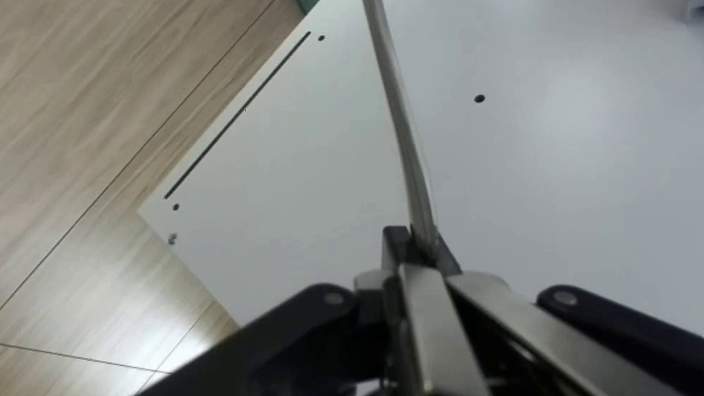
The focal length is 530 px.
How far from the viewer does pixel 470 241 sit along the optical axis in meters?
0.252

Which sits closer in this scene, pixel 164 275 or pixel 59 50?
pixel 59 50

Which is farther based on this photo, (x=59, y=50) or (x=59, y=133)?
(x=59, y=133)

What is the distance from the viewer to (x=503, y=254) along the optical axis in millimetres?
244

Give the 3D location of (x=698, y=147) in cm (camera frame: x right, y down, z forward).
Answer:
(14.5, -2.1, 23.1)

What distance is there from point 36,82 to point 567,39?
1.487 m

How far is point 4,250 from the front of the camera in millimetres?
1608

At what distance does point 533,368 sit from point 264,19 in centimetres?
186.3

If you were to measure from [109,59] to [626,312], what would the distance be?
1632mm

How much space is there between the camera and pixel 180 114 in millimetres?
1793

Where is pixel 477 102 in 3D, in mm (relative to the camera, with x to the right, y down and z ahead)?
(65, -50, 278)

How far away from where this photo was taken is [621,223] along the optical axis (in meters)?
0.230

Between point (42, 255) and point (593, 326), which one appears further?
point (42, 255)

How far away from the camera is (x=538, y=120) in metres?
0.260

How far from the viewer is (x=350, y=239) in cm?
27.9

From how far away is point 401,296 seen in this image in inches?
4.71

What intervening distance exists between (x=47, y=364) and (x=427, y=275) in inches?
95.11
